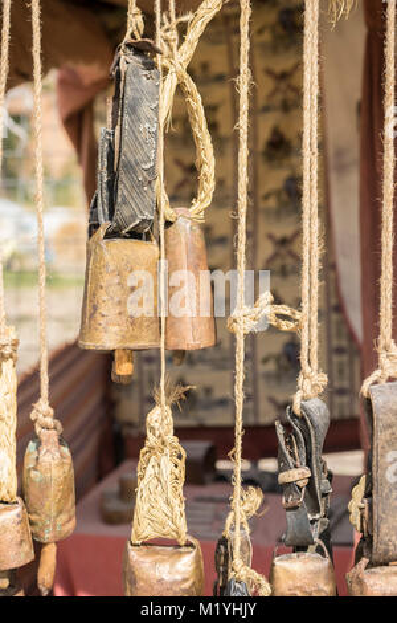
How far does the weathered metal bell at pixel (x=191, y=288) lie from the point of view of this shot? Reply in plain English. From where the picture was taken, the weathered metal bell at pixel (x=191, y=288) is about 103.6 centimetres away.
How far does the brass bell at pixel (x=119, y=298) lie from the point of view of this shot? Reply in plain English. From where the picture was taken, the brass bell at pixel (x=119, y=298) is about 100.1 centimetres away.
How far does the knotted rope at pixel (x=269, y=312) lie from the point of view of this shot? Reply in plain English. From where the picture was taken, the knotted rope at pixel (x=269, y=312) is about 102.3 centimetres away.
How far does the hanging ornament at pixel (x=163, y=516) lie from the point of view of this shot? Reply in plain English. From where the picture was taken, the hanging ornament at pixel (x=163, y=516) is about 100.2 centimetres away.
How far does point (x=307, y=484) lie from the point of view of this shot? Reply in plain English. From where the picture was taken, point (x=307, y=484) is about 99.2 centimetres away.
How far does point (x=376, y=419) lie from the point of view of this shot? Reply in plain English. From where the picture was taken, point (x=376, y=419) is about 96.0 centimetres away.
